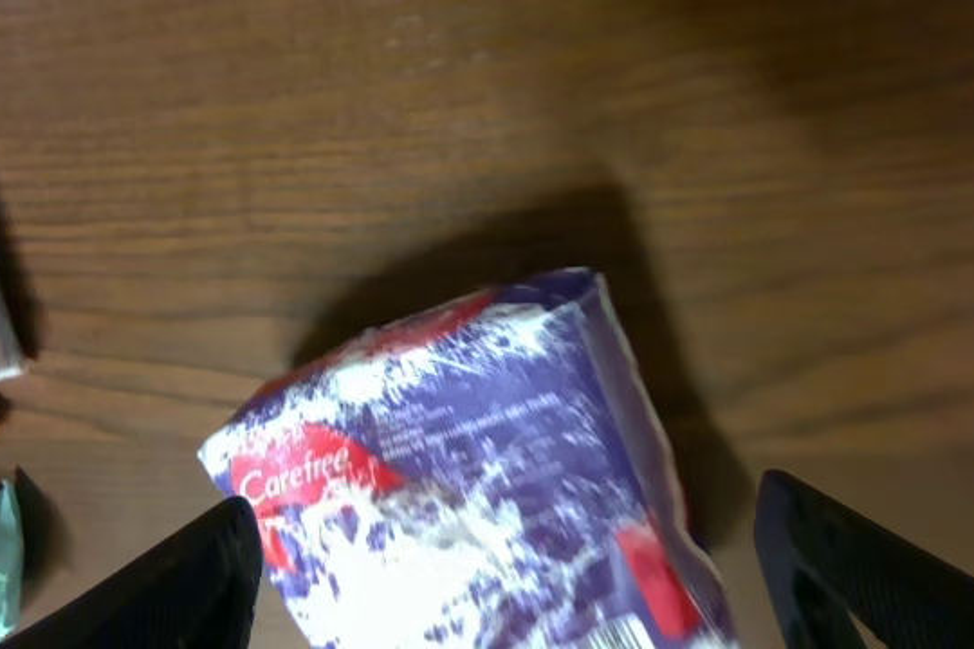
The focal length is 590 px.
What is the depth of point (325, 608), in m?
0.169
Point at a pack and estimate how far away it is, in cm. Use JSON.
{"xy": [462, 471], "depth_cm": 15.4}
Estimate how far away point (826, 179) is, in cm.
17.6
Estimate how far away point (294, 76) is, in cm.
19.5
